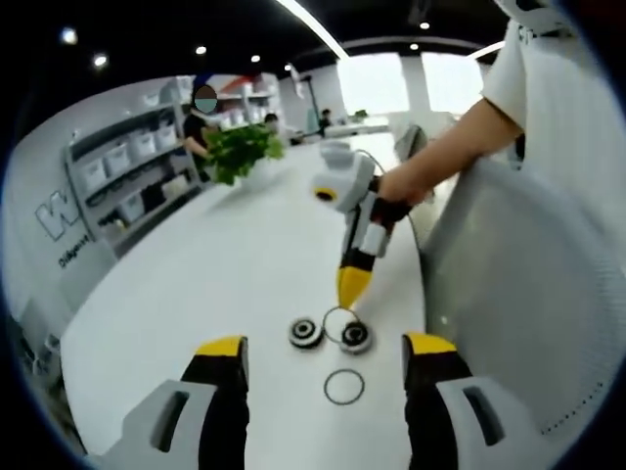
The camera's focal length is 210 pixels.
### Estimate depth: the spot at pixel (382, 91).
Looks like 150.2 inches.

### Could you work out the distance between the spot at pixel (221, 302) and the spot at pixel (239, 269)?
roughly 3.5 inches

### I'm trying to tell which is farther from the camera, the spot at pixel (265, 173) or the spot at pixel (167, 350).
That's the spot at pixel (265, 173).

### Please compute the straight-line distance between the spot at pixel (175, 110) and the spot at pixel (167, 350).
Somewhere around 100.0 inches.

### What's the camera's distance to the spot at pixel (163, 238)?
27.3 inches, roughly.

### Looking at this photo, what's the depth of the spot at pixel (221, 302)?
The depth is 13.2 inches.

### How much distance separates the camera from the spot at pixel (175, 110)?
It's 62.3 inches away.

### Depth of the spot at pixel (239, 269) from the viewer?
Its depth is about 16.0 inches.

